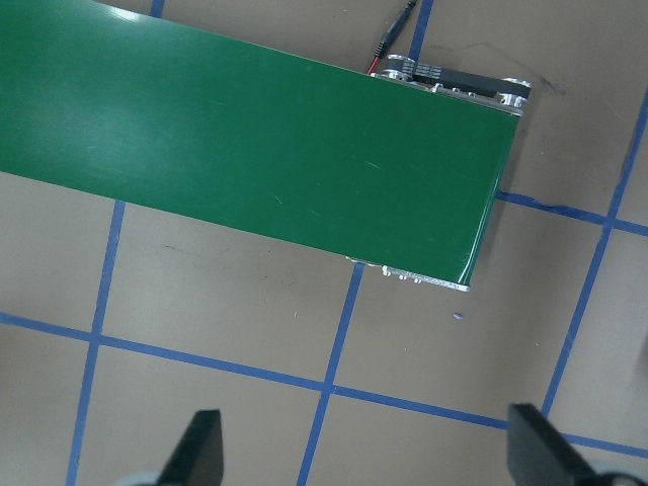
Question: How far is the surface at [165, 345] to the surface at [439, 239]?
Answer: Just about 29.6 centimetres.

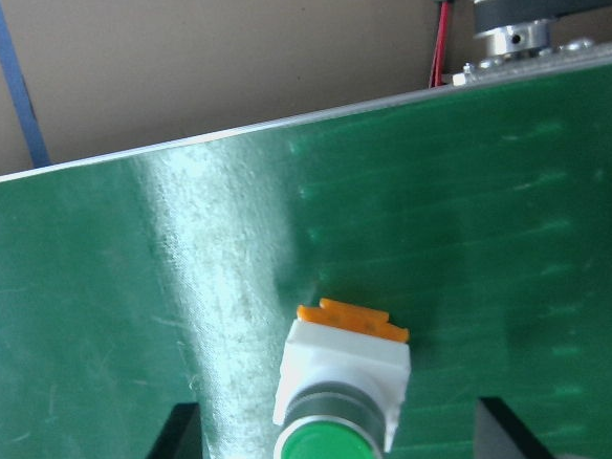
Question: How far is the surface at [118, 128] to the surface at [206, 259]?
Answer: Just about 10.7 centimetres.

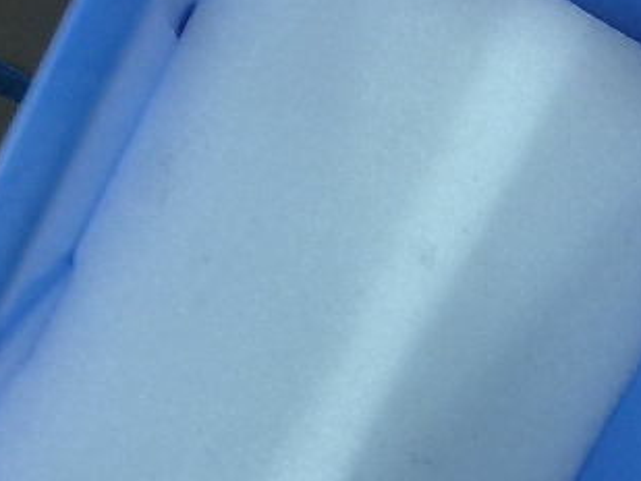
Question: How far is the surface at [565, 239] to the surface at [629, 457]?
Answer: Just about 7.2 centimetres.

